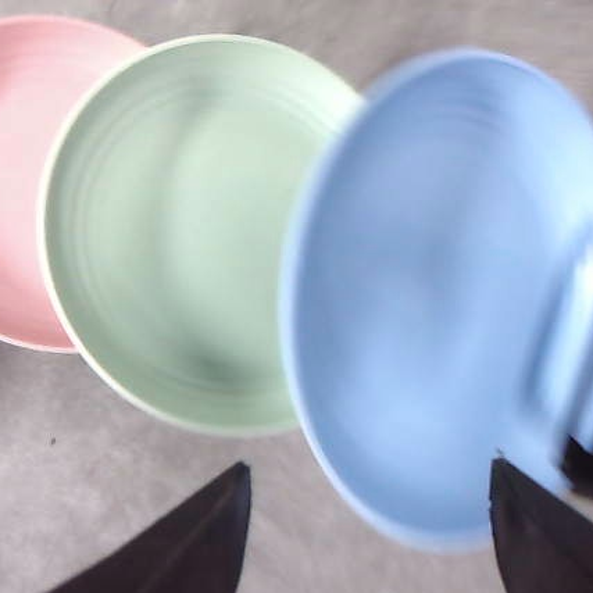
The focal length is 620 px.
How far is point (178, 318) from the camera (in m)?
0.33
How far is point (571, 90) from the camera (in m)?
0.38
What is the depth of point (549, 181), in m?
0.29
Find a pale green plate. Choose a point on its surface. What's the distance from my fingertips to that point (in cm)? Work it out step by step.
Where the fingertips would meet: pixel (371, 481), depth: about 12.3 cm
Pale green plate: pixel (175, 174), depth: about 31.9 cm
Ahead = object depth - fingertip depth = 31.9 - 12.3 = 19.6 cm
Right of the fingertips: about -9.8 cm
Down from the fingertips: about -11.0 cm
Straight-line distance = sqrt(ahead^2 + right^2 + down^2) = sqrt(19.6^2 + (-9.8)^2 + (-11.0)^2) = 24.5 cm
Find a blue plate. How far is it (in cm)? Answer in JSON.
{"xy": [458, 318], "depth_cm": 28.4}
